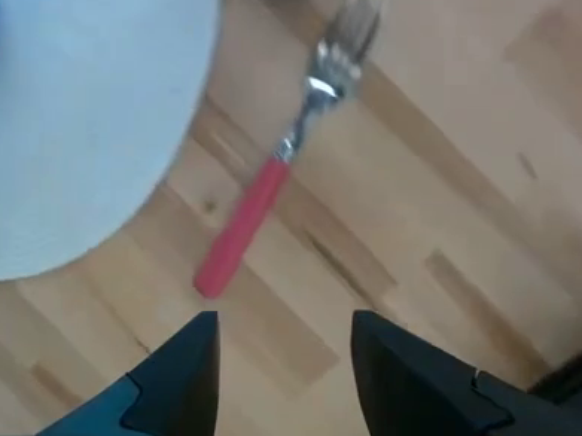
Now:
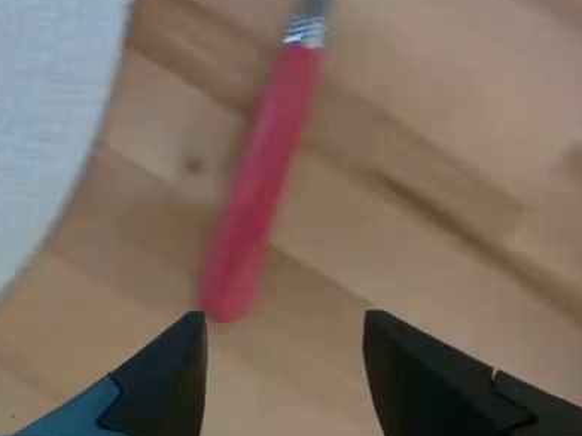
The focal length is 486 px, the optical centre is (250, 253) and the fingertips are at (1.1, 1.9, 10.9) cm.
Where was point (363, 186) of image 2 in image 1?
[301, 241]
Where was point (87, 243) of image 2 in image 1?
[144, 232]
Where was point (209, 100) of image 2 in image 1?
[227, 174]
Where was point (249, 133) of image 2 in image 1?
[244, 197]
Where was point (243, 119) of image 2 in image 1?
[241, 189]
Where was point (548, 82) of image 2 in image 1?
[426, 211]
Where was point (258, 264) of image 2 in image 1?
[234, 269]
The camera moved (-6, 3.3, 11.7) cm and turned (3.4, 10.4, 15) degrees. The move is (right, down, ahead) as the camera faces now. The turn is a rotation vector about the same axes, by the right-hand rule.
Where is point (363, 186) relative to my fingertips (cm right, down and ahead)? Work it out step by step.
Match in image 1: (301, 241)
Lens distortion: small
Without the rotation = (301, 241) rotated by (-3.4, -10.4, -15) degrees = (212, 268)
Disparity in x = 212 - 363 = -151 px
Pixels from centre = 212 - 250 = -38 px
Depth = (focal length * move right - pixels from centre * move ahead) / disparity = (486 * (-6) - (-38) * 11.7) / (-151) = (-2916 - (-444.6)) / (-151) = -2471.4 / (-151) = 16.4 cm
Right of the camera = (x - centre x) * depth / focal length = (363 - 250) * 16.4 / 486 = 3.8 cm
Down from the camera = (y - centre y) * depth / focal length = (186 - 253) * 16.4 / 486 = -2.3 cm
From the fingertips = (right, down, depth) - fingertips = (3.8, -2.3, 16.4) - (1.1, 1.9, 10.9) = (2.7, -4.2, 5.5) cm
Between the fingers? no
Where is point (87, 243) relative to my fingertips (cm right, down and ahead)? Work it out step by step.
Match in image 1: (144, 232)
Lens distortion: small
Without the rotation = (144, 232) rotated by (-3.4, -10.4, -15) degrees = (49, 302)
Disparity in y = 302 - 243 = 59 px
Pixels from centre = 302 - 253 = 49 px
Depth = (focal length * move down - pixels from centre * move ahead) / disparity = (486 * 3.3 - 49 * 11.7) / 59 = (1603.8 - 573.3) / 59 = 1030.5 / 59 = 17.5 cm
Right of the camera = (x - centre x) * depth / focal length = (87 - 250) * 17.5 / 486 = -5.9 cm
Down from the camera = (y - centre y) * depth / focal length = (243 - 253) * 17.5 / 486 = -0.4 cm
From the fingertips = (right, down, depth) - fingertips = (-5.9, -0.4, 17.5) - (1.1, 1.9, 10.9) = (-7.0, -2.3, 6.6) cm
Between the fingers? no
